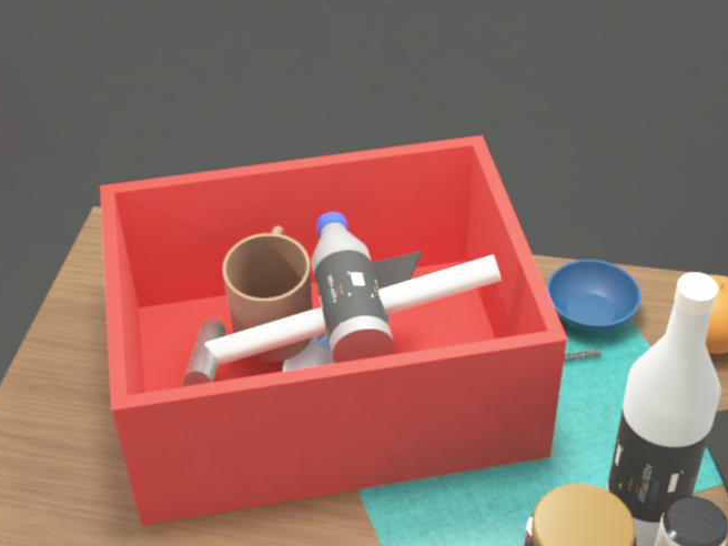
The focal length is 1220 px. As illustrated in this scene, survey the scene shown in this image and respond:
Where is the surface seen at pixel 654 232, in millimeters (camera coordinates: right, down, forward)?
(626, -87, 2637)

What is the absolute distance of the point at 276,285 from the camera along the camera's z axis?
1290 mm

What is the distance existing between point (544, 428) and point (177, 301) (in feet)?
1.450

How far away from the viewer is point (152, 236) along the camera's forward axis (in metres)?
1.290

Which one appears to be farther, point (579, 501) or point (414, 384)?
point (414, 384)

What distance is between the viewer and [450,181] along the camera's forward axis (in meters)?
1.314

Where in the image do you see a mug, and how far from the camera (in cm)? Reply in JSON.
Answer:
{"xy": [268, 277], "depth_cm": 127.9}

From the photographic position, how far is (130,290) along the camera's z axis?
1270mm

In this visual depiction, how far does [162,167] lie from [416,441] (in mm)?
1810

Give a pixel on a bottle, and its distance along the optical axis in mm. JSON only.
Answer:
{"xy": [667, 413], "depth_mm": 996}

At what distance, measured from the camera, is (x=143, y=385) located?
1.262m

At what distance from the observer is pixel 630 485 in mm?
1076

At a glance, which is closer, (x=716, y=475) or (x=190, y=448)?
(x=190, y=448)

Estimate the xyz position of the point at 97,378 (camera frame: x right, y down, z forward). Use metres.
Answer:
(-0.281, 0.111, 1.289)

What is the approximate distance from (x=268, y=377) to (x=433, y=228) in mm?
366

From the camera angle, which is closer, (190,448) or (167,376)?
(190,448)

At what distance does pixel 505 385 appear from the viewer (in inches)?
43.76

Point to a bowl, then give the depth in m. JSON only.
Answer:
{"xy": [593, 294], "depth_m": 1.356}

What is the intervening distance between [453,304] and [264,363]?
0.220m

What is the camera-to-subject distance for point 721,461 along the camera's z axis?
118.3cm

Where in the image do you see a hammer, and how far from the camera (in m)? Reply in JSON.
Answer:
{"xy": [314, 324], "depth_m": 1.157}
